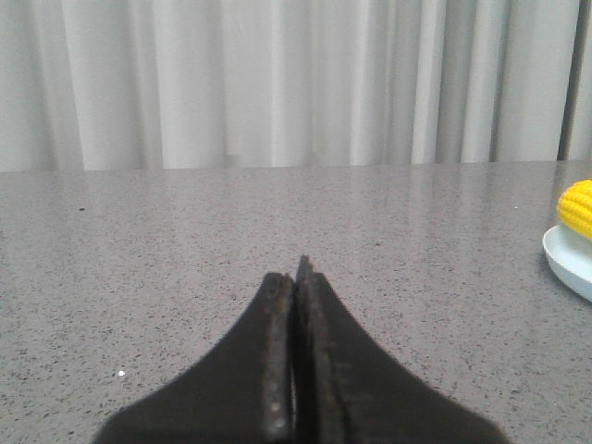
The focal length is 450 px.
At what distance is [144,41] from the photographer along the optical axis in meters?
0.702

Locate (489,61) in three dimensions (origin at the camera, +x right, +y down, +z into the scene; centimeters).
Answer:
(30.4, -22.0, 72.0)

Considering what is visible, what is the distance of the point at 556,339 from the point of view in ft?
0.934

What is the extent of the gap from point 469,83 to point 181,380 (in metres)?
0.764

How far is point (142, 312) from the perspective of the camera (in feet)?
1.058

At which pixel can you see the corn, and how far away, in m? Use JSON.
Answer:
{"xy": [578, 208], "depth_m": 0.389}

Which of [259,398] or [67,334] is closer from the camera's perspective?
[259,398]

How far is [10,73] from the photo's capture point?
2.305ft

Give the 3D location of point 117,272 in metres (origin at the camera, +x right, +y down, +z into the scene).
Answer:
(-0.151, 0.060, 0.383)

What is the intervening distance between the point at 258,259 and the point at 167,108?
1.347 feet

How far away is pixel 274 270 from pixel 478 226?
0.755 feet

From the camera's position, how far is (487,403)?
0.232 meters

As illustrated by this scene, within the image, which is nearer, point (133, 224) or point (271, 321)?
point (271, 321)

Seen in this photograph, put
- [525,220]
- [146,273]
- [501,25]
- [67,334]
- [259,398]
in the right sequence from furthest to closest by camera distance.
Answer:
[501,25]
[525,220]
[146,273]
[67,334]
[259,398]

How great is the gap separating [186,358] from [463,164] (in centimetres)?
61.1

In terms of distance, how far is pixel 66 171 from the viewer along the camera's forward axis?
74.8cm

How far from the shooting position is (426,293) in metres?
0.340

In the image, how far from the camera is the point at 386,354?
8.0cm
